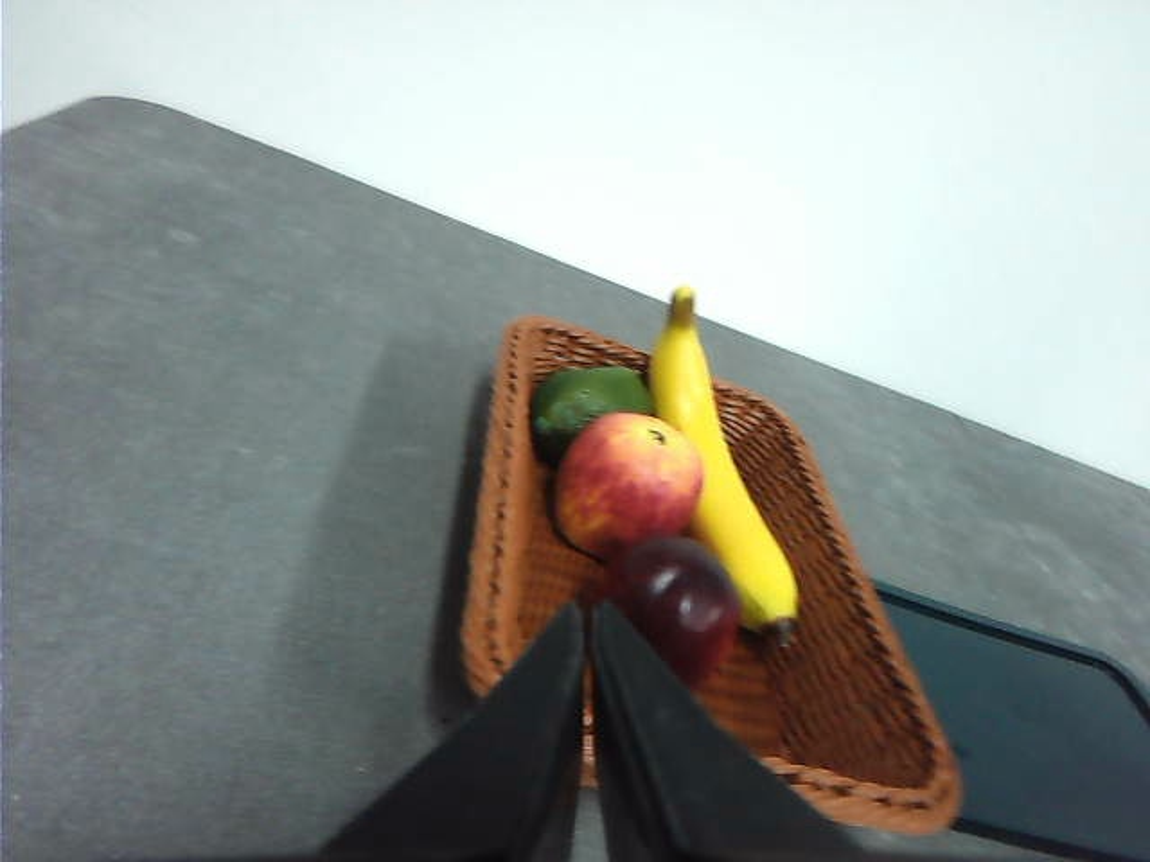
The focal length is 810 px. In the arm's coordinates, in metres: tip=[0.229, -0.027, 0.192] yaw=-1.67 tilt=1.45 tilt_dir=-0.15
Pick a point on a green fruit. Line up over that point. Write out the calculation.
Green fruit: at (588, 401)
Going straight down, the gripper lands: below the picture
Offset right in the picture ~ 0.038 m
Offset up in the picture ~ 0.289 m
Picture right, in the arm's axes = (cos(yaw), sin(yaw)) = (cos(-1.67), sin(-1.67)) = (-0.099, -0.995)
Picture up, in the arm's axes = (-sin(yaw), cos(yaw)) = (0.995, -0.099)
Move = offset right * picture right + offset up * picture up = 0.038 * (-0.099, -0.995) + 0.289 * (0.995, -0.099) = (0.284, -0.066) m
New position = tip + move = (0.229, -0.027) + (0.284, -0.066) = (0.513, -0.093) m
Length of the move = sqrt(0.284**2 + (-0.066)**2) = 0.292 m
Already lined up (within 0.02 m)? 0.292 >= 0.02, so no
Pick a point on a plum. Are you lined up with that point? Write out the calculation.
Plum: at (683, 606)
Going straight down, the gripper lands: below the picture
Offset right in the picture ~ 0.081 m
Offset up in the picture ~ 0.155 m
Picture right, in the arm's axes = (cos(yaw), sin(yaw)) = (cos(-1.67), sin(-1.67)) = (-0.099, -0.995)
Picture up, in the arm's axes = (-sin(yaw), cos(yaw)) = (0.995, -0.099)
Move = offset right * picture right + offset up * picture up = 0.081 * (-0.099, -0.995) + 0.155 * (0.995, -0.099) = (0.146, -0.096) m
New position = tip + move = (0.229, -0.027) + (0.146, -0.096) = (0.375, -0.123) m
Length of the move = sqrt(0.146**2 + (-0.096)**2) = 0.175 m
Lined up (within 0.02 m)? 0.175 >= 0.02, so no
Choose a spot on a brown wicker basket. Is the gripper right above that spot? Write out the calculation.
Brown wicker basket: at (845, 710)
Going straight down, the gripper lands: below the picture
Offset right in the picture ~ 0.171 m
Offset up in the picture ~ 0.160 m
Picture right, in the arm's axes = (cos(yaw), sin(yaw)) = (cos(-1.67), sin(-1.67)) = (-0.099, -0.995)
Picture up, in the arm's axes = (-sin(yaw), cos(yaw)) = (0.995, -0.099)
Move = offset right * picture right + offset up * picture up = 0.171 * (-0.099, -0.995) + 0.160 * (0.995, -0.099) = (0.142, -0.186) m
New position = tip + move = (0.229, -0.027) + (0.142, -0.186) = (0.371, -0.213) m
Length of the move = sqrt(0.142**2 + (-0.186)**2) = 0.234 m
Lined up (within 0.02 m)? 0.234 >= 0.02, so no
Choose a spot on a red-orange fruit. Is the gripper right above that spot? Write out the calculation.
Red-orange fruit: at (628, 482)
Going straight down, the gripper lands: below the picture
Offset right in the picture ~ 0.057 m
Offset up in the picture ~ 0.221 m
Picture right, in the arm's axes = (cos(yaw), sin(yaw)) = (cos(-1.67), sin(-1.67)) = (-0.099, -0.995)
Picture up, in the arm's axes = (-sin(yaw), cos(yaw)) = (0.995, -0.099)
Move = offset right * picture right + offset up * picture up = 0.057 * (-0.099, -0.995) + 0.221 * (0.995, -0.099) = (0.214, -0.079) m
New position = tip + move = (0.229, -0.027) + (0.214, -0.079) = (0.443, -0.106) m
Length of the move = sqrt(0.214**2 + (-0.079)**2) = 0.228 m
Lined up (within 0.02 m)? 0.228 >= 0.02, so no
